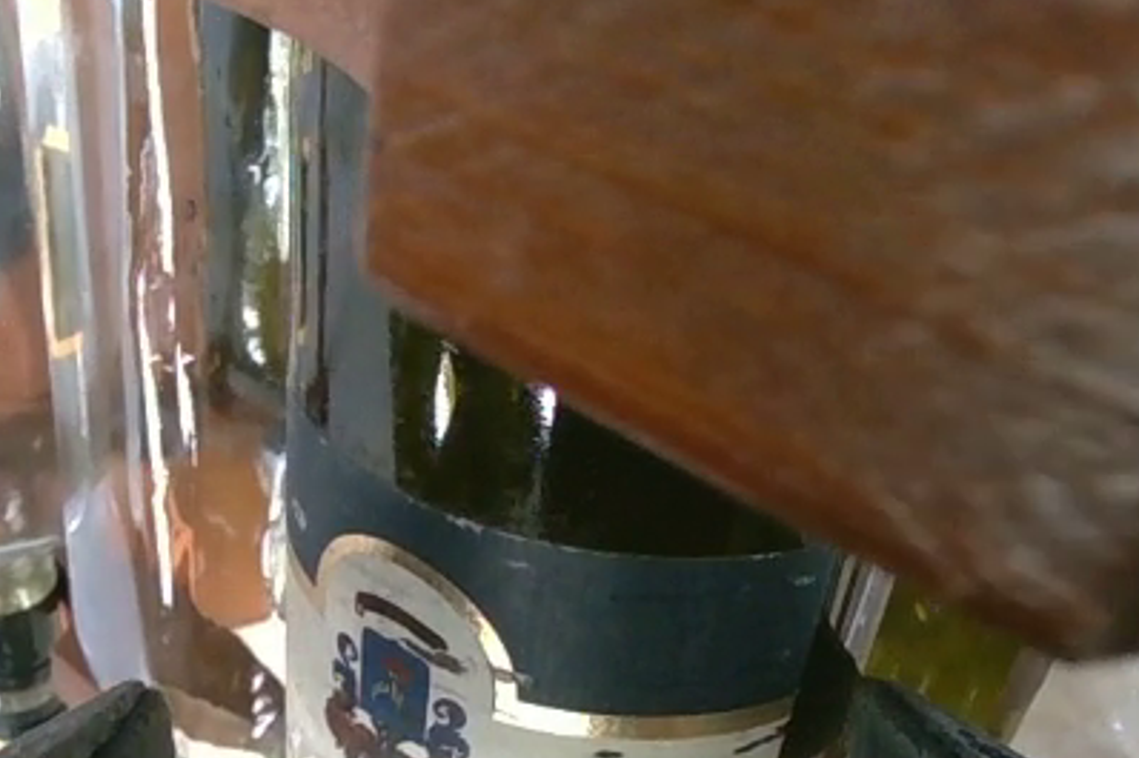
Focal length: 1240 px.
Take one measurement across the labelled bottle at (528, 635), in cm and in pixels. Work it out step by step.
Physical size: about 6.3 cm
Endpoints: (290, 635), (831, 635)
Size in pixels = 831 - 290 = 541 px
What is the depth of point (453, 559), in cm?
12.5
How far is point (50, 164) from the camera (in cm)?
24.7
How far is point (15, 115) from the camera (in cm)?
23.8
